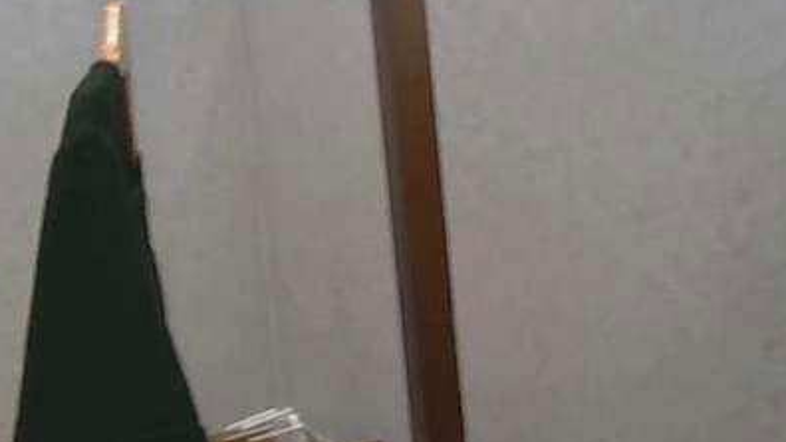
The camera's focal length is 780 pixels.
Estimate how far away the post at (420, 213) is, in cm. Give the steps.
Physical size ≈ 4.1 cm
Opposite edges: (392, 216), (444, 211)
Size in the image = √((444 - 392)² + (216 - 211)²) = 52 px
Depth = focal length · physical size / size in the image = 780 · 4.1 / 52 = 61.5 cm
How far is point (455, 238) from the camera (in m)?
1.747
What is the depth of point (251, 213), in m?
2.456
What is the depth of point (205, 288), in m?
2.349
